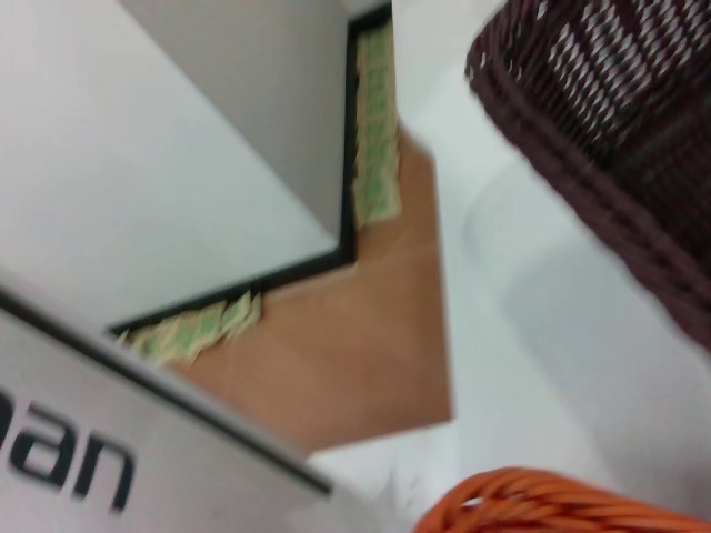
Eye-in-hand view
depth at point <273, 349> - 155.8 centimeters.
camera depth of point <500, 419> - 31.2 centimeters.
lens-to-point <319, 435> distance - 136.1 centimeters.
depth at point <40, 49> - 112.4 centimeters.
